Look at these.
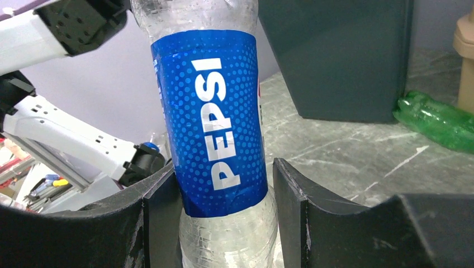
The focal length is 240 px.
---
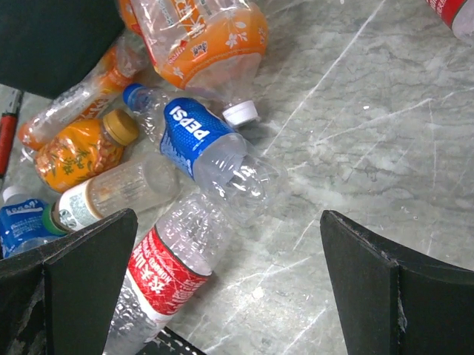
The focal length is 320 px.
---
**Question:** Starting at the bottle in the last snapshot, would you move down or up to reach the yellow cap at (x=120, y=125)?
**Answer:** Up

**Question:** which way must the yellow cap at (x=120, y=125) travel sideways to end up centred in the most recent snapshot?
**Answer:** Right

